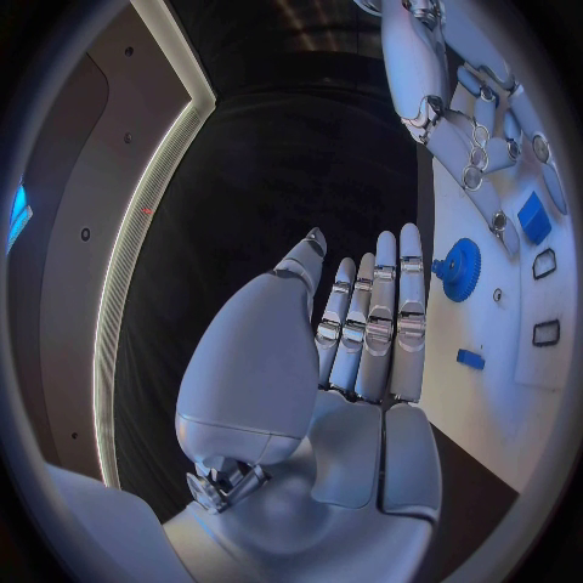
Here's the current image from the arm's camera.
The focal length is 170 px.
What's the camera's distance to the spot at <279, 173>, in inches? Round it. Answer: 28 in.
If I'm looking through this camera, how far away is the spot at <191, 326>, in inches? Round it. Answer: 27 in.
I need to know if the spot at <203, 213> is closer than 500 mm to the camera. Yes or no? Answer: No.
